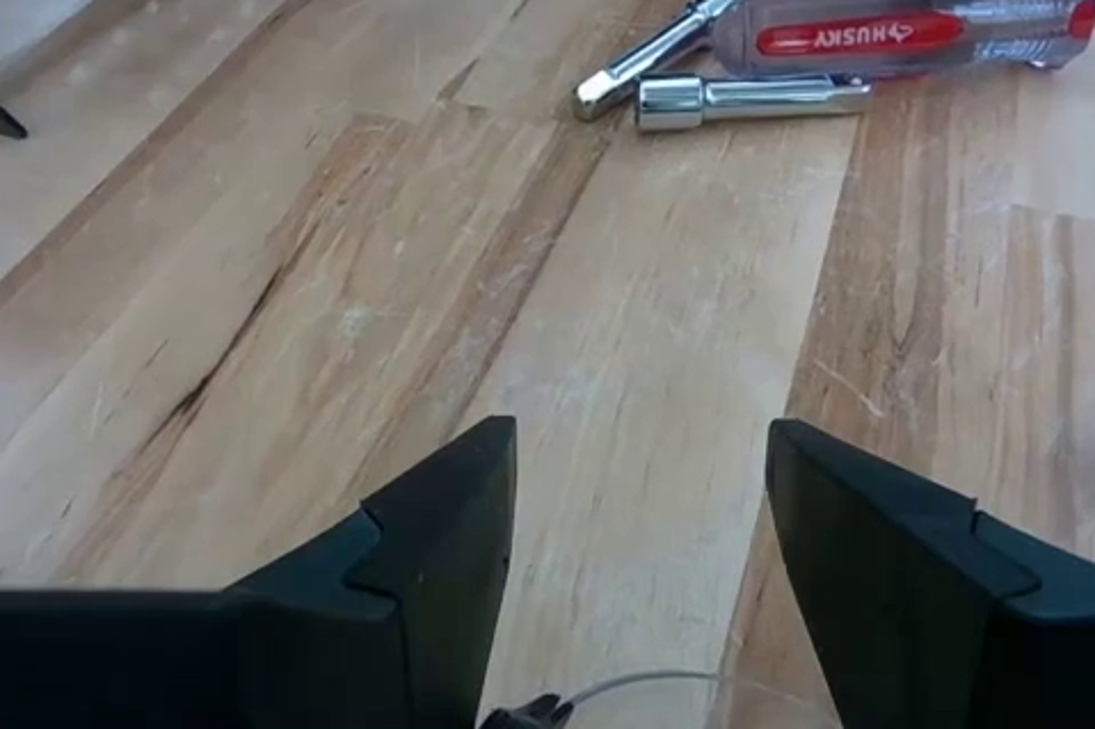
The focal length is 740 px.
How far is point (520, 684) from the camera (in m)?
0.141
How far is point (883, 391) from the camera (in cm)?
17.1
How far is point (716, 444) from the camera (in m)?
0.167
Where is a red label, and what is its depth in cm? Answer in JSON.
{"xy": [920, 30], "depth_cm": 21.5}
